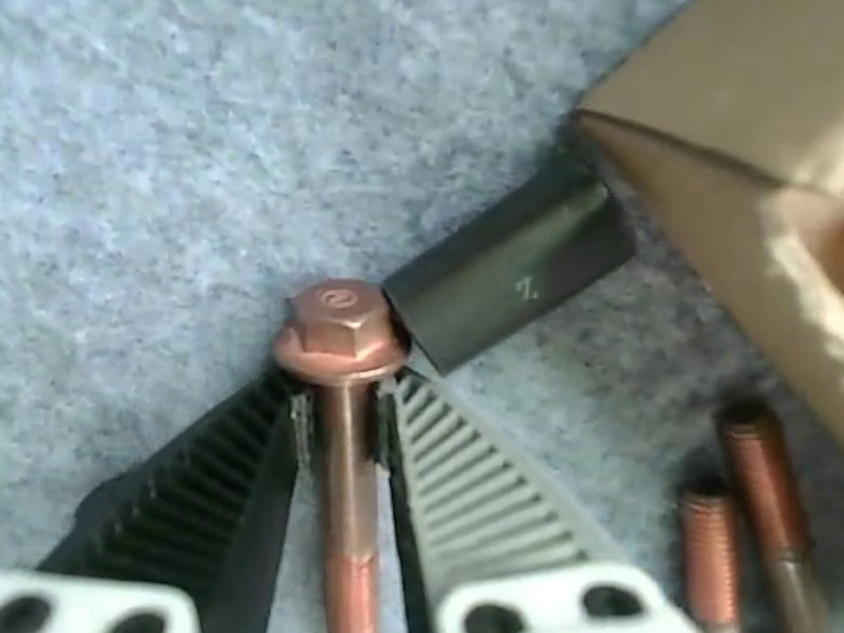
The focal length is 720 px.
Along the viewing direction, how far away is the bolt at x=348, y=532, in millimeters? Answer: 118mm
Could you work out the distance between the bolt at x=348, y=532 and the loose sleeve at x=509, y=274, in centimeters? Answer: 4.9cm
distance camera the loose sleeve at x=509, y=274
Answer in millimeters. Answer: 105mm
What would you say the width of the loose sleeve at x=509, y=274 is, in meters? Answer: 0.017m
